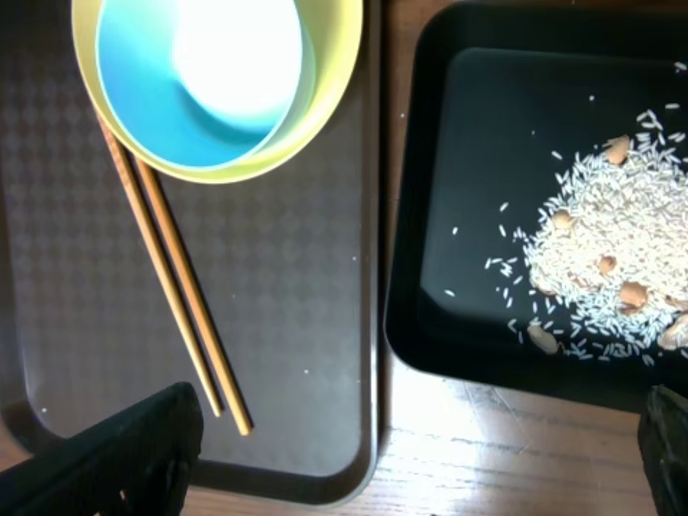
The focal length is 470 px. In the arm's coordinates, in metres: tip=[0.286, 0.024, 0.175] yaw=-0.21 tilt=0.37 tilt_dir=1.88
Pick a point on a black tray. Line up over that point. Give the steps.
Black tray: at (515, 63)
Spot straight below the gripper: (474, 281)
Error right in the image ≈ 0.020 m
Error up in the image ≈ 0.122 m
Image right, in the arm's axes = (cos(yaw), sin(yaw)) = (cos(-0.21), sin(-0.21)) = (0.978, -0.208)
Image up, in the arm's axes = (-sin(yaw), cos(yaw)) = (0.208, 0.978)
Move = error right × image right + error up × image up = 0.020 × (0.978, -0.208) + 0.122 × (0.208, 0.978) = (0.045, 0.115) m
Target = tip + move = (0.286, 0.024) + (0.045, 0.115) = (0.331, 0.139) m
Length of the move = √(0.045² + 0.115²) = 0.123 m
Lined up already (within 0.02 m)? 0.123 ≥ 0.02, so no
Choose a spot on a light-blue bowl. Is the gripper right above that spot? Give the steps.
Light-blue bowl: at (194, 122)
Spot straight below the gripper: (474, 281)
Error right in the image ≈ -0.174 m
Error up in the image ≈ 0.094 m
Image right, in the arm's axes = (cos(yaw), sin(yaw)) = (cos(-0.21), sin(-0.21)) = (0.978, -0.208)
Image up, in the arm's axes = (-sin(yaw), cos(yaw)) = (0.208, 0.978)
Move = error right × image right + error up × image up = -0.174 × (0.978, -0.208) + 0.094 × (0.208, 0.978) = (-0.151, 0.128) m
Target = tip + move = (0.286, 0.024) + (-0.151, 0.128) = (0.135, 0.152) m
Length of the move = √((-0.151)² + 0.128²) = 0.198 m
Lined up (within 0.02 m)? 0.198 ≥ 0.02, so no
